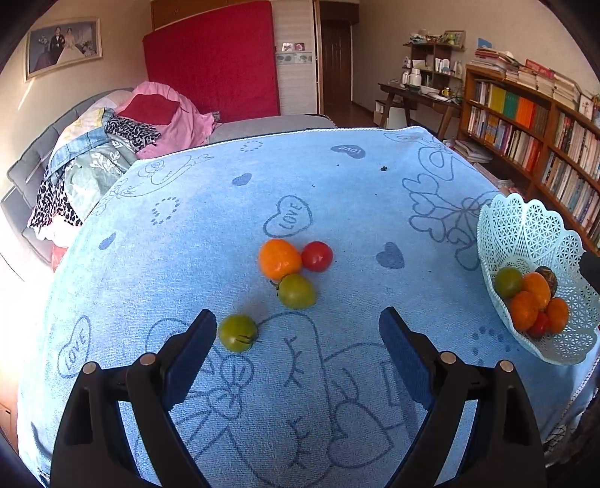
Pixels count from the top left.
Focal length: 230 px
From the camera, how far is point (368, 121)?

3.225 metres

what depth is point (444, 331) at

0.162 metres

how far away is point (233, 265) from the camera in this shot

0.226 metres

